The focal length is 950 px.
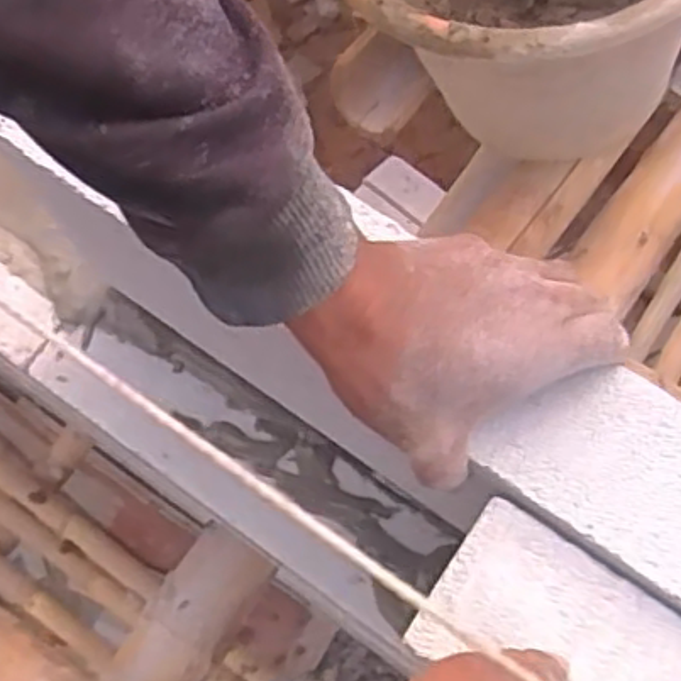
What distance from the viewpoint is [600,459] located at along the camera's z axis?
0.395 m

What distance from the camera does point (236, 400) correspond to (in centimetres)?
63.4

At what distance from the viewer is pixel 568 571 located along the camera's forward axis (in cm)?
39.3

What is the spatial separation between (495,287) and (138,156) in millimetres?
150

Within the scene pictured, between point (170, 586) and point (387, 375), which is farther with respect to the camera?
point (170, 586)

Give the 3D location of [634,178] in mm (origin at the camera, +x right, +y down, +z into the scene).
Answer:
(209, -115, 655)

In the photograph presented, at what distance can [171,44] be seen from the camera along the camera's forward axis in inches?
11.06

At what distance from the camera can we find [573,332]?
1.245ft

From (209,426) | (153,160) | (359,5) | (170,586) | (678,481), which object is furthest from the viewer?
(170,586)

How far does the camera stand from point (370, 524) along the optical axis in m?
0.603

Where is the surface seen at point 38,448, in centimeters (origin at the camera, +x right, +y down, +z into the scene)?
(-73.1, 25.6, 239.2)

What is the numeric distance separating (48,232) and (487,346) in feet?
1.382

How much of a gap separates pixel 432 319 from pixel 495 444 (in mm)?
74

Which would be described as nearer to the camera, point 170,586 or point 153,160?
point 153,160

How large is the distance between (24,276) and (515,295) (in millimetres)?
424

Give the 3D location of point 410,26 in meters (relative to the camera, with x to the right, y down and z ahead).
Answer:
(0.039, -0.175, 0.516)

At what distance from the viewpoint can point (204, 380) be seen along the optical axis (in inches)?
25.26

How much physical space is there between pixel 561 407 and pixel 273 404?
26.0 centimetres

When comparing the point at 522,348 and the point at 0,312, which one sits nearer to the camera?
the point at 522,348

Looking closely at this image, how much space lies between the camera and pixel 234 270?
1.089 ft

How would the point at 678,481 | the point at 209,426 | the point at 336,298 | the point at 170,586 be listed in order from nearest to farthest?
1. the point at 336,298
2. the point at 678,481
3. the point at 209,426
4. the point at 170,586

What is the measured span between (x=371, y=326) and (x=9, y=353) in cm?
39.1

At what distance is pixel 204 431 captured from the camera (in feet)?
2.090
